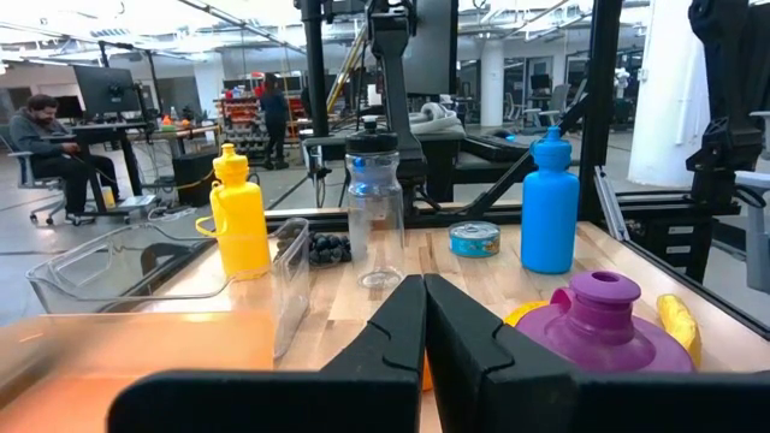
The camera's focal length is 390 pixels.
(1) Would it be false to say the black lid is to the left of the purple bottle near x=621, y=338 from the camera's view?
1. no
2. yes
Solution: 1. no
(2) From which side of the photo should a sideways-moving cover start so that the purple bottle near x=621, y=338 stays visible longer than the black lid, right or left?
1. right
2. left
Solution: 2. left
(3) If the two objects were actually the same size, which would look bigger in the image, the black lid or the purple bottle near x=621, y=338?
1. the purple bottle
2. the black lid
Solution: 1. the purple bottle
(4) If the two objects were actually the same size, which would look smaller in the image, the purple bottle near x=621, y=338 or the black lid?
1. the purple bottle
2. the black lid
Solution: 2. the black lid
